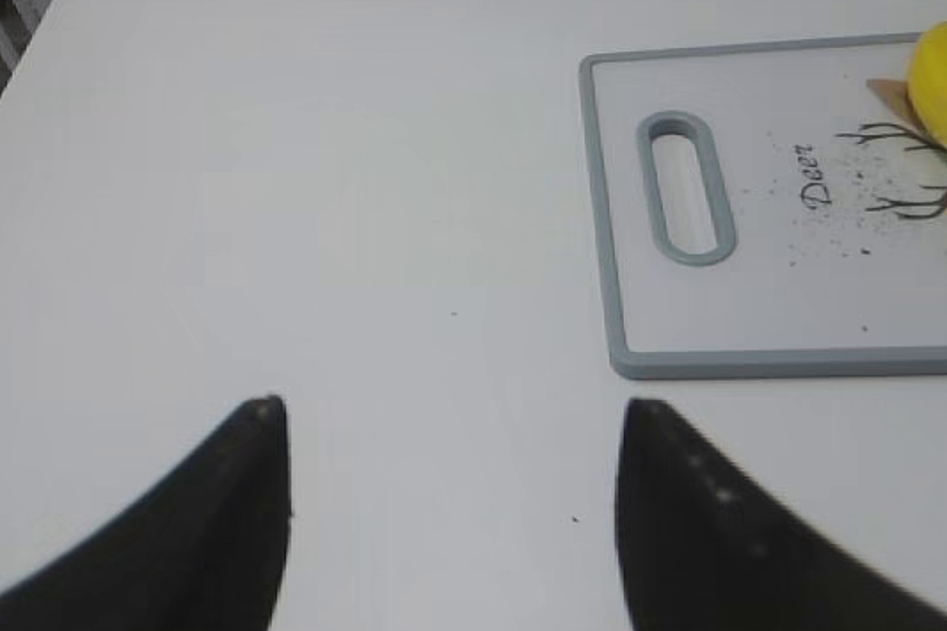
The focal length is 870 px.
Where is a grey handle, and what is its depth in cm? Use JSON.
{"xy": [670, 123], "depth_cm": 49.4}
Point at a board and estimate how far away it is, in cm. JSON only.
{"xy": [812, 276], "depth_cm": 41.3}
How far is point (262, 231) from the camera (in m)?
0.482
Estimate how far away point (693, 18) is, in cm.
55.7
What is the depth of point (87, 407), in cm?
41.9
